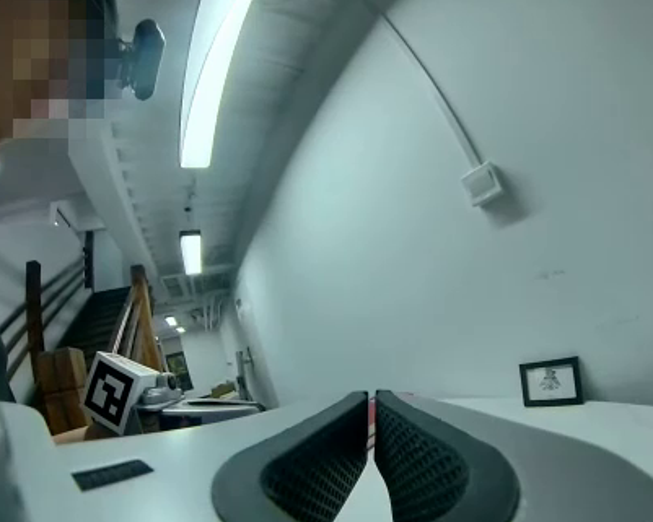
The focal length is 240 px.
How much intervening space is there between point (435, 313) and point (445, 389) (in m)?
0.281

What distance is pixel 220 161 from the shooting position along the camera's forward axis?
193.9cm

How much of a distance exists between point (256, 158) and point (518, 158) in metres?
2.008

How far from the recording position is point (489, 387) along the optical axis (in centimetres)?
57.8

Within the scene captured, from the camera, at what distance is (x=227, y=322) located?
4337 millimetres

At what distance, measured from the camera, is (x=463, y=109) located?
564 millimetres

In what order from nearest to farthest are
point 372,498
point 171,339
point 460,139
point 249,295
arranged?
1. point 372,498
2. point 460,139
3. point 249,295
4. point 171,339

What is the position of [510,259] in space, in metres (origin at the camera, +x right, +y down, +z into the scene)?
(0.459, -0.008, 0.513)

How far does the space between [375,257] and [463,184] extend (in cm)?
47.0

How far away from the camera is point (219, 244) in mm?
3369

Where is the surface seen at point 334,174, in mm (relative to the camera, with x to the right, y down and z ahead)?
(33, -413, 1149)

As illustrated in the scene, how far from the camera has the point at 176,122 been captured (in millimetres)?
1449

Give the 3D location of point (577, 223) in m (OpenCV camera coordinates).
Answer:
(0.534, -0.089, 0.366)

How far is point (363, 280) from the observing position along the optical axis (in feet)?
3.431

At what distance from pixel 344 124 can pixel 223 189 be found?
65.15 inches

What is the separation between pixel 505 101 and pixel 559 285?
0.479 m

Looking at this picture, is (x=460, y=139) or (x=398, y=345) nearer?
(x=460, y=139)

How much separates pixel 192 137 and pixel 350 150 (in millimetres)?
861

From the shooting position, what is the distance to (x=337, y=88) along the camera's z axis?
1051 mm

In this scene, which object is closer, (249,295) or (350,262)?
(350,262)

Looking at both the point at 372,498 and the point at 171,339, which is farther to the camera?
the point at 171,339

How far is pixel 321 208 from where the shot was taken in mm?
1284

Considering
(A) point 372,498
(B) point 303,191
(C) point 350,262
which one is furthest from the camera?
(B) point 303,191
